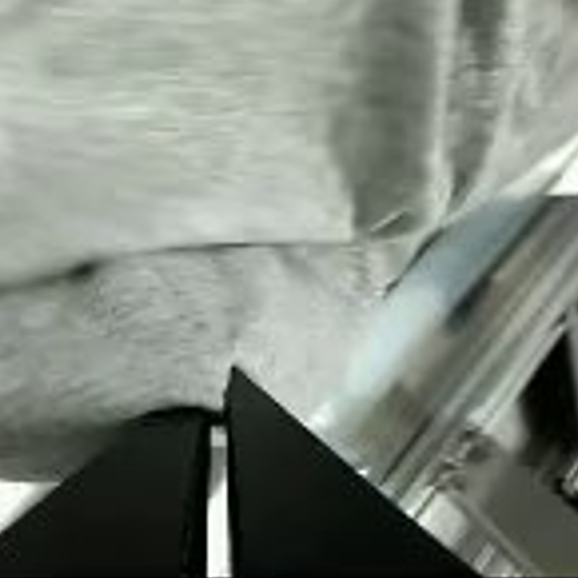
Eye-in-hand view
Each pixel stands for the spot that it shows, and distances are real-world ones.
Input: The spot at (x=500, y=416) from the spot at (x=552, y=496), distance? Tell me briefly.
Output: 6.0 cm or so.
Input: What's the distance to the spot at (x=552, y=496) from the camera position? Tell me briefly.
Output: Approximately 43.9 cm.
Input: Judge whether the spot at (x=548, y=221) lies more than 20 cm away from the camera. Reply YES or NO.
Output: YES
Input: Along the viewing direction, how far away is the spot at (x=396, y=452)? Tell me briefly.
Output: Around 45.9 cm.
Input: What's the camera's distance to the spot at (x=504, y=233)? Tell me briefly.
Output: Looks like 46.9 cm.
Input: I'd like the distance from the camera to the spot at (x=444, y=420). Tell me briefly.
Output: 47.2 cm, roughly.
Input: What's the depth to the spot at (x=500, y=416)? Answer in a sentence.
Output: It's about 49.1 cm away.
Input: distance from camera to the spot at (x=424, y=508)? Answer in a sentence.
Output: That's 46.0 cm.
